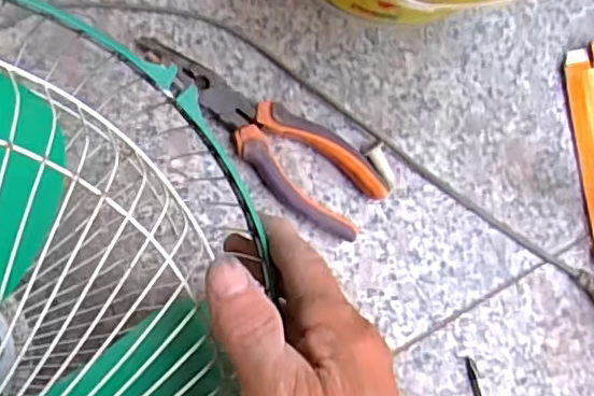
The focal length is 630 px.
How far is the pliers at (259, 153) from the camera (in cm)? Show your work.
Edge pixels: (137, 45), (386, 176)
True size across the line of sight ≈ 18.0 cm
Size in the image = √((386 − 137)² + (176 − 45)²) = 281 px
Depth = focal length × true size ÷ size in the image = 630 × 18.0 ÷ 281 = 40.4 cm
